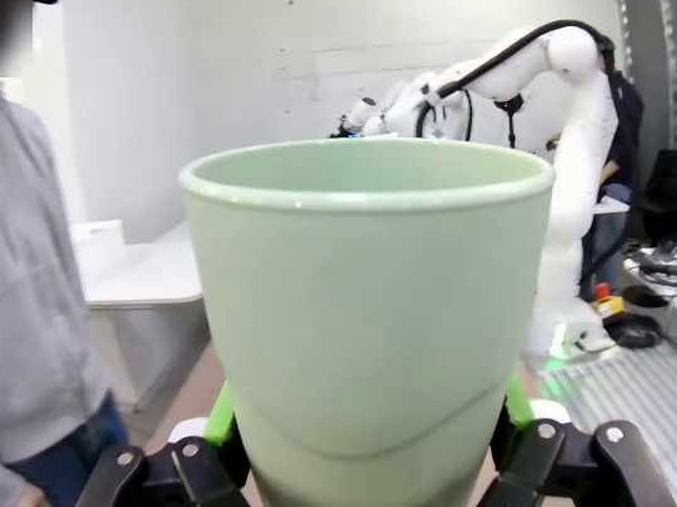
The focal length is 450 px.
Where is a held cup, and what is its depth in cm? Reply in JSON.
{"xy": [366, 316], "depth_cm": 6.7}
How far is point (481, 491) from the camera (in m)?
0.464
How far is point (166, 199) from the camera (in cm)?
281.3
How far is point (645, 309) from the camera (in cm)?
101.7
